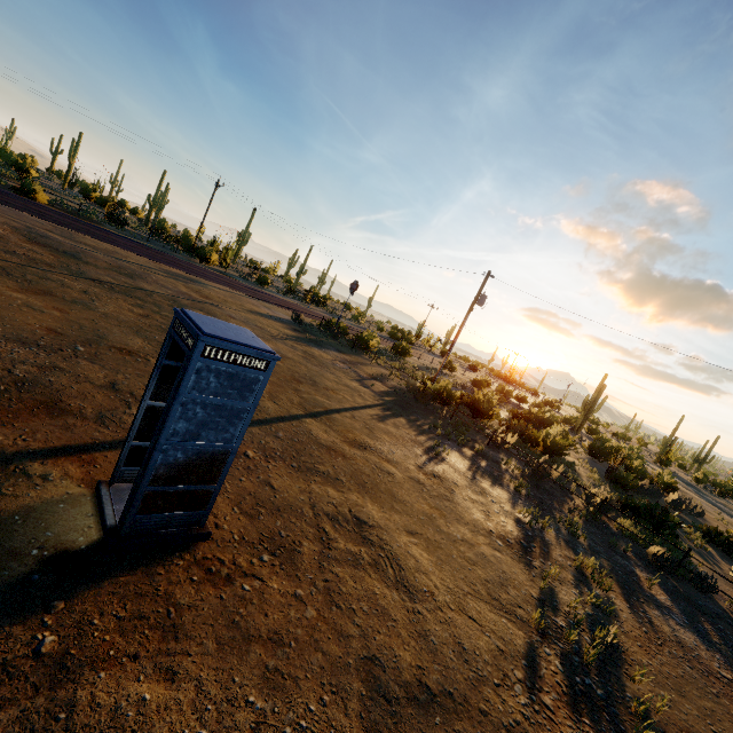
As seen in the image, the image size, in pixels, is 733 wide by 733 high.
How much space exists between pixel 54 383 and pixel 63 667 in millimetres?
5421

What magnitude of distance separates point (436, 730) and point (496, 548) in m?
5.11

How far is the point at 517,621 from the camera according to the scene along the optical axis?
6309 mm

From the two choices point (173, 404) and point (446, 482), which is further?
point (446, 482)

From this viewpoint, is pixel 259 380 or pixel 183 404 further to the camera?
pixel 259 380

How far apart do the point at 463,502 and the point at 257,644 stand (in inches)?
289

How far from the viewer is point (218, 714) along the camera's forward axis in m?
3.17

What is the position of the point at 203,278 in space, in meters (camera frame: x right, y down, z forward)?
(-11.61, -6.23, 26.08)

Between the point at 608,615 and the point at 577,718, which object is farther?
the point at 608,615

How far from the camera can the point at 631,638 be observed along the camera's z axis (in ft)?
24.4

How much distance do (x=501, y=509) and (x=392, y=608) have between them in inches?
267

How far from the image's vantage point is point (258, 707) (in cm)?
336

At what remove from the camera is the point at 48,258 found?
1441cm

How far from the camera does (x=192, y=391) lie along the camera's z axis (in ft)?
13.3

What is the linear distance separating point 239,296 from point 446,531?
2365 cm

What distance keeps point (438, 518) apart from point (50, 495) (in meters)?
7.18

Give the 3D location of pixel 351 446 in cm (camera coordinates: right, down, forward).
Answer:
(-43, 224, 1030)

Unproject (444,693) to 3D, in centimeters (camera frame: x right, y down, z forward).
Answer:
(93, 389, 436)

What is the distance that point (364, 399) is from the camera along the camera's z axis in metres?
15.8

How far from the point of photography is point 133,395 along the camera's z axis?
760 cm

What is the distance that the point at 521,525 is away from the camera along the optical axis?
1045 cm

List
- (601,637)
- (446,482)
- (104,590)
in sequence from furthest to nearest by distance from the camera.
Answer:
(446,482), (601,637), (104,590)

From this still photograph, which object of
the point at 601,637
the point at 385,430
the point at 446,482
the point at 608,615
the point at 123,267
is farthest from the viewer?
the point at 123,267
